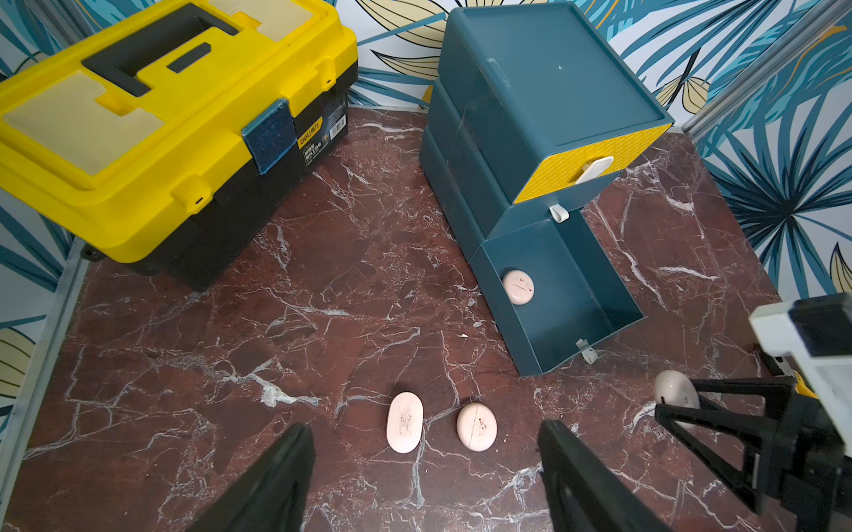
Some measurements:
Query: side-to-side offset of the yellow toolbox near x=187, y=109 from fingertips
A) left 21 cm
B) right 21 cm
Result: A) left 21 cm
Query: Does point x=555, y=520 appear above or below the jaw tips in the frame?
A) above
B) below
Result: B) below
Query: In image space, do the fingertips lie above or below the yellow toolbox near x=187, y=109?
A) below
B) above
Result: A) below
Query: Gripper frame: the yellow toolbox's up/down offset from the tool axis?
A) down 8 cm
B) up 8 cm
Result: B) up 8 cm
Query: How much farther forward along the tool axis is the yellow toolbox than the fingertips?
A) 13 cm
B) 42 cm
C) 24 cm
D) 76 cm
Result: C) 24 cm
